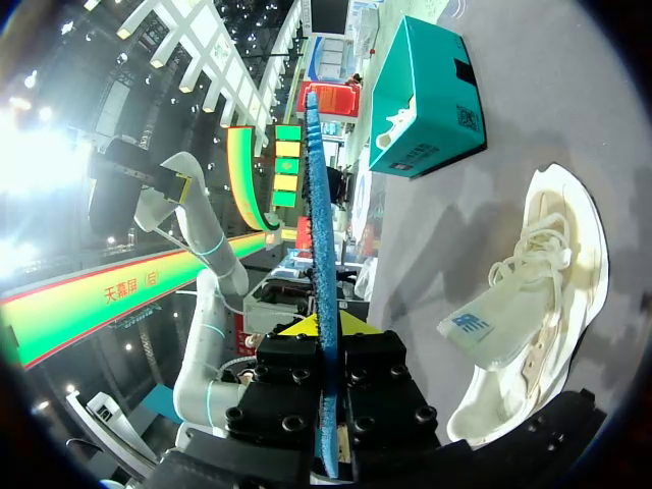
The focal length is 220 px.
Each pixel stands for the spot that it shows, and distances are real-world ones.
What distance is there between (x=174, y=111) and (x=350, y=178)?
585.9 centimetres

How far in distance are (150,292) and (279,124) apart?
7167 millimetres

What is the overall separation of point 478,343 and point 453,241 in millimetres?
326

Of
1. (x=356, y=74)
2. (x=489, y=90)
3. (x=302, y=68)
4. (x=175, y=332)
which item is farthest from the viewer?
(x=302, y=68)

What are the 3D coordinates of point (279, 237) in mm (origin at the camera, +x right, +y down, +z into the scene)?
(-1914, 140, 8010)

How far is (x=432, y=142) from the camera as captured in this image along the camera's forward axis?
1.098 ft

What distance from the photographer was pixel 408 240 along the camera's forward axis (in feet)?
2.036

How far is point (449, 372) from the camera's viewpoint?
0.952 ft

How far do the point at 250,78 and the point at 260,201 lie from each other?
16.448 ft

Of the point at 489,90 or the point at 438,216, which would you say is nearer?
the point at 489,90

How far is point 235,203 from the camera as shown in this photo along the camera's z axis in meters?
7.584

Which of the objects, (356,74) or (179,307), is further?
(356,74)

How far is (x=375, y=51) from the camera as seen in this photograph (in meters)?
4.284

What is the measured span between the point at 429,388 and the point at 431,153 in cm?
49.3

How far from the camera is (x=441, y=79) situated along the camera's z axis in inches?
10.31

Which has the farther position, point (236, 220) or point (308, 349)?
point (236, 220)

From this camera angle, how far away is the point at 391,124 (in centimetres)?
62.3

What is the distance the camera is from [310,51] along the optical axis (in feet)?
20.601

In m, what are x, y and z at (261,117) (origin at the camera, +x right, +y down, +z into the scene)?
(-2.715, -4.573, 7.319)

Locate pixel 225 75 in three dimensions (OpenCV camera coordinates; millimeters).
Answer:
(-3581, -5408, 5268)

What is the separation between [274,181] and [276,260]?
2.913m

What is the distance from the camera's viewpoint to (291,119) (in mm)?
7442

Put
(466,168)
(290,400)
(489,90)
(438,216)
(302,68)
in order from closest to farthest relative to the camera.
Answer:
(290,400) < (489,90) < (466,168) < (438,216) < (302,68)
